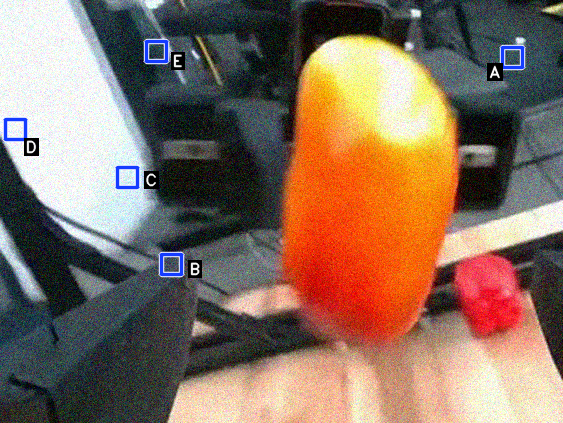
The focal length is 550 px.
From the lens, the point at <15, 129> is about 9 feet away.
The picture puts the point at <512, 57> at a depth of 11 feet.
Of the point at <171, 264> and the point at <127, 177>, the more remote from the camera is the point at <127, 177>.
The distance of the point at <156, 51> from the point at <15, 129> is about 4 feet.
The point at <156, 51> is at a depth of 12 feet.
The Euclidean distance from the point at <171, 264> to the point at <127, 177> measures 12 feet.
